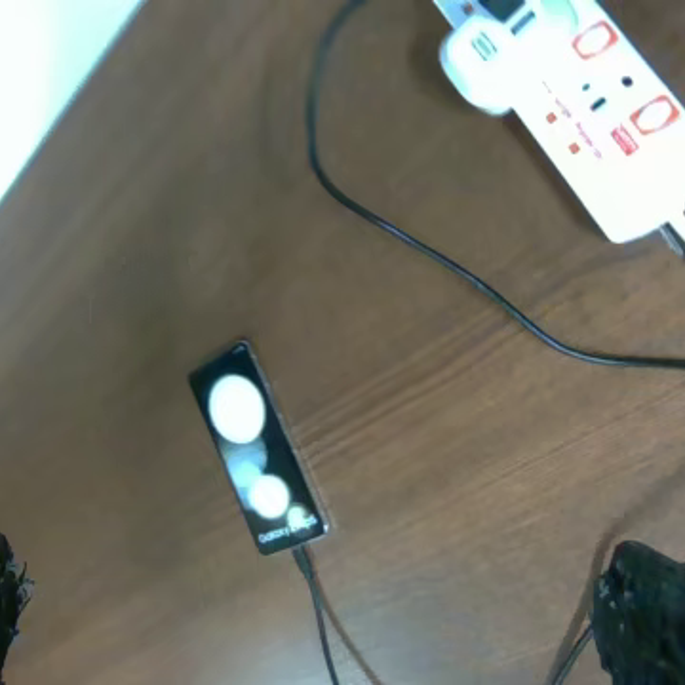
Q: How far ahead of the fingertips is the white plug adapter at (x=541, y=59), measured along the gripper's pointing direction? In mm, please.
A: 303 millimetres
Q: Relative to the gripper, how far over to the left or right is the white plug adapter at (x=541, y=59)? In mm, please.
A: Right: 124 millimetres
